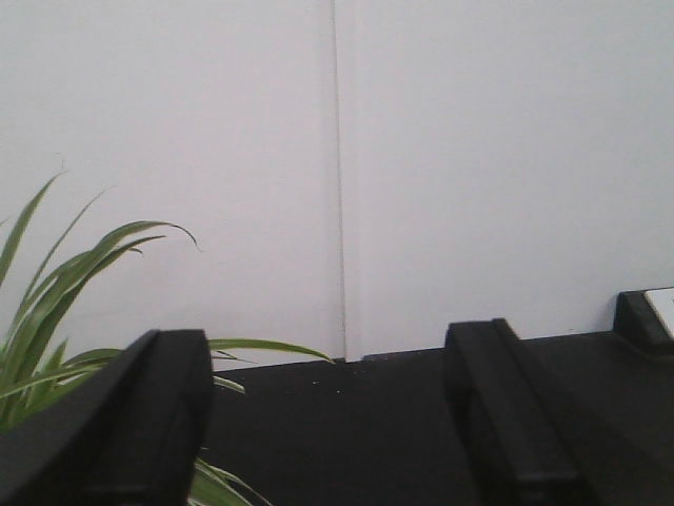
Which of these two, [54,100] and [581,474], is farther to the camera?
[54,100]

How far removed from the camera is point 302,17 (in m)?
0.666

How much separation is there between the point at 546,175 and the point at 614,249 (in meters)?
0.177

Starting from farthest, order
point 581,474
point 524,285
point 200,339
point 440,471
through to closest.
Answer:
point 524,285, point 440,471, point 200,339, point 581,474

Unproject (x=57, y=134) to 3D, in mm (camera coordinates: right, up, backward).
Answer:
(-341, 123, -662)

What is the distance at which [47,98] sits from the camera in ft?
2.131

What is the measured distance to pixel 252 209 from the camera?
2.377ft

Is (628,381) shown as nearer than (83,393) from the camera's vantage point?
No

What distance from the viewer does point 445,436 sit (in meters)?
0.630

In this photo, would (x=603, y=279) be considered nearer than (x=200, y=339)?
No

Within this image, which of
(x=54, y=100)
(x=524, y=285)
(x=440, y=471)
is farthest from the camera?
(x=524, y=285)

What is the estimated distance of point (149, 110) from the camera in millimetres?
670

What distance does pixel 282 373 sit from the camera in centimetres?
77.5

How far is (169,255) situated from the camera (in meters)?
0.727

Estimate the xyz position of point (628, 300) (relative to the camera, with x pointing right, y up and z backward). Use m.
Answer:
(0.477, -0.110, -0.828)

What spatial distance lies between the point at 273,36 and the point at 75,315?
471 mm

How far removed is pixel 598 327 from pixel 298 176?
21.94 inches

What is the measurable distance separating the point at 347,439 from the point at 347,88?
0.449 meters

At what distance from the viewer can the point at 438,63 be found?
2.314 feet

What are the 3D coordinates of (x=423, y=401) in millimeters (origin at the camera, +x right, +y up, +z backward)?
(130, -227, -698)

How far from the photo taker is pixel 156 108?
670 mm

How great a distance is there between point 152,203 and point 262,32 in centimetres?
27.0

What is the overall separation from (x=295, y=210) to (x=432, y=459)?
36.0 cm
